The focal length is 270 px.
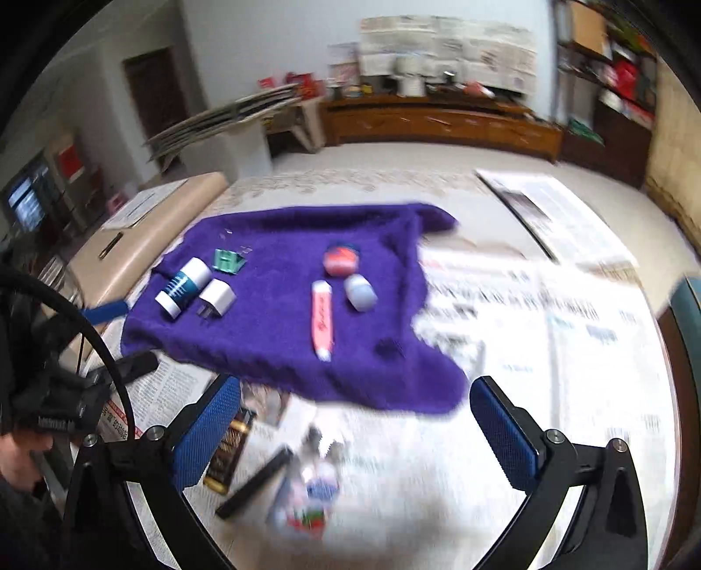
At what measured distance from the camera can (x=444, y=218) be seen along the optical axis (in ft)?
0.989

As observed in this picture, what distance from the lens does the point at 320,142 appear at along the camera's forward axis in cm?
184.7

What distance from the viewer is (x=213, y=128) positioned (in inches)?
41.05

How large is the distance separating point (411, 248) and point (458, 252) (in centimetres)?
7.7

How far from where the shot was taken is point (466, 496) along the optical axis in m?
0.136

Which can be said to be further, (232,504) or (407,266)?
(407,266)

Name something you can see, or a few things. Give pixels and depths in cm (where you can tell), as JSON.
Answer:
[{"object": "blue lid", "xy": [350, 247], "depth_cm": 28.2}, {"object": "pink tube", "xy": [322, 318], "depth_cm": 23.3}, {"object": "blue-and-white balm bottle", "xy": [183, 286], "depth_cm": 27.2}, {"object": "white charger plug", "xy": [218, 297], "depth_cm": 25.6}, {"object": "purple towel", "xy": [281, 347]}, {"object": "dark box", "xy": [230, 452], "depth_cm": 16.7}]

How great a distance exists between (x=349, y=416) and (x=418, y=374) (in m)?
0.061

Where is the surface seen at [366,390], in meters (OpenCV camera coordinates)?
(0.008, 0.063, 0.181)

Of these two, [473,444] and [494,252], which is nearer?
[473,444]

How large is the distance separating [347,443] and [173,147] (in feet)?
5.812

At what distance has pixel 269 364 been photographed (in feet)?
0.632

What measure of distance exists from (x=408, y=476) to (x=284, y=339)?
0.157m

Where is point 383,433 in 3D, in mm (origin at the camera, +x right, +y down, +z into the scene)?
(20, 96, 178)

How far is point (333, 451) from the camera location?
0.172 meters

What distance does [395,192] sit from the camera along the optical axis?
0.403 m

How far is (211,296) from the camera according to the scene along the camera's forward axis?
255mm

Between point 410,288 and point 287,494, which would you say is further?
point 410,288
